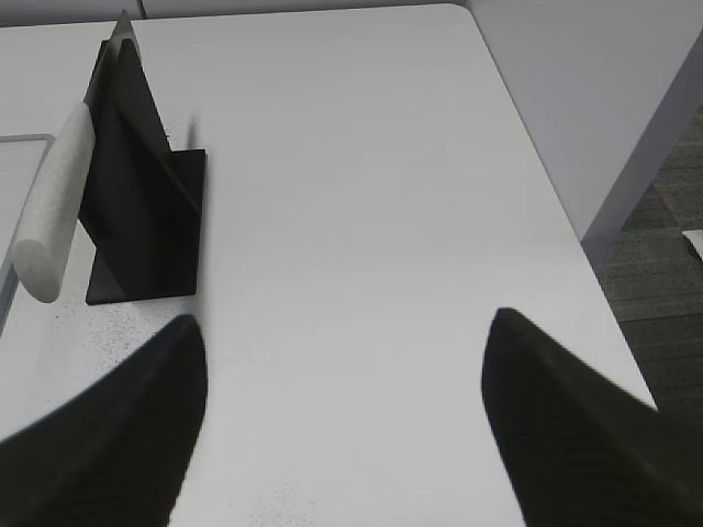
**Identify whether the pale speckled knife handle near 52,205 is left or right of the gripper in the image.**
left

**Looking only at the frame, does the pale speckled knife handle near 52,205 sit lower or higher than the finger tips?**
higher

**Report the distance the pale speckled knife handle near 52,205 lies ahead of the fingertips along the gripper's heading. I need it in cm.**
15.2 centimeters

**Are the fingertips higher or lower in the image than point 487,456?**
higher

